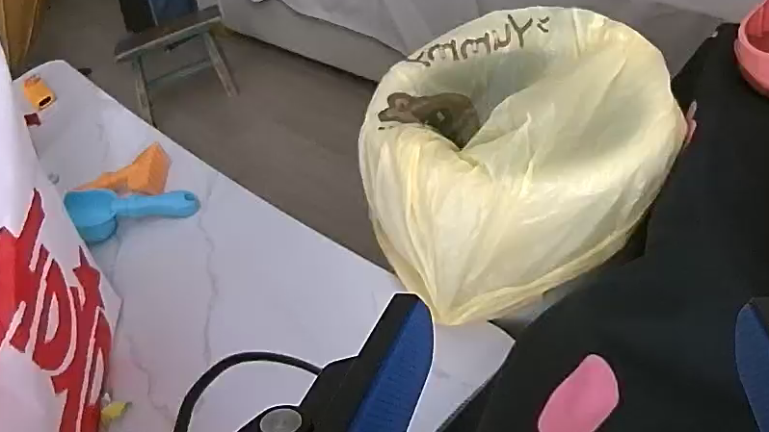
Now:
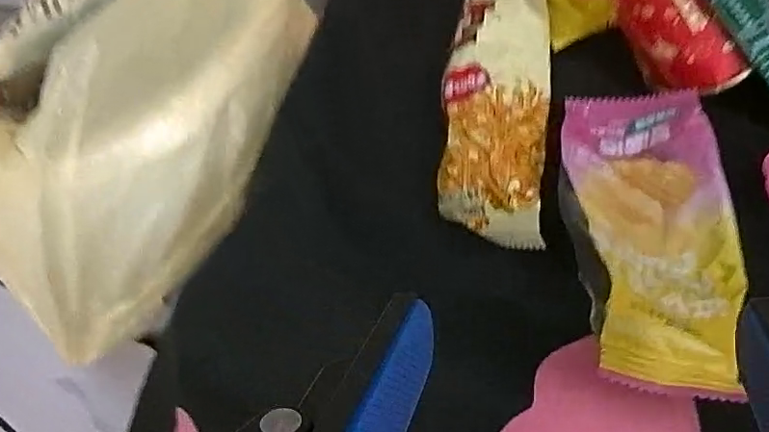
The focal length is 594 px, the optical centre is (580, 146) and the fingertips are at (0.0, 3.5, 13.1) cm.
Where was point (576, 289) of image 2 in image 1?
out of view
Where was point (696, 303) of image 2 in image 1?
out of view
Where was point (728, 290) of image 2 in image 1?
out of view
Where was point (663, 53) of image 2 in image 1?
out of view
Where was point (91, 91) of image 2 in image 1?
[547, 137]
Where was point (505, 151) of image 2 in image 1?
out of view
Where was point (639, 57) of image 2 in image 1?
out of view
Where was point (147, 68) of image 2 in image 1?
[578, 129]
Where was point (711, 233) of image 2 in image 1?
out of view
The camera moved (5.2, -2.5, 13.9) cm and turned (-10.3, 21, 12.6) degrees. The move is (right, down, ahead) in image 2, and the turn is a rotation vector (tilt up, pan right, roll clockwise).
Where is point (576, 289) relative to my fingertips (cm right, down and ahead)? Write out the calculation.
In image 1: out of view, so can't triangulate
Estimated depth ≈ 19.6 cm
Right of the camera = (x − centre x) × depth ÷ focal length = (576 − 580) × 19.6 ÷ 594 = -0.1 cm
Down from the camera = (y − centre y) × depth ÷ focal length = (289 − 146) × 19.6 ÷ 594 = 4.7 cm
From the fingertips = (right, down, depth) − fingertips = (-0.1, 4.7, 19.6) − (0.0, 3.5, 13.1) = (-0.1, 1.2, 6.5) cm
If I closed now, would that point be between the fingertips? no
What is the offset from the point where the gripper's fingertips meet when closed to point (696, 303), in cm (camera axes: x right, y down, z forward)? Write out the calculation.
In image 1: out of view, so can't triangulate
Estimated depth ≈ 16.9 cm
Right of the camera ≈ 3.4 cm
Down from the camera ≈ 4.7 cm
From the fingertips = (right, down, depth) − fingertips = (3.4, 4.7, 16.9) − (0.0, 3.5, 13.1) = (3.4, 1.2, 3.8) cm
If I closed now, would that point be between the fingertips? no
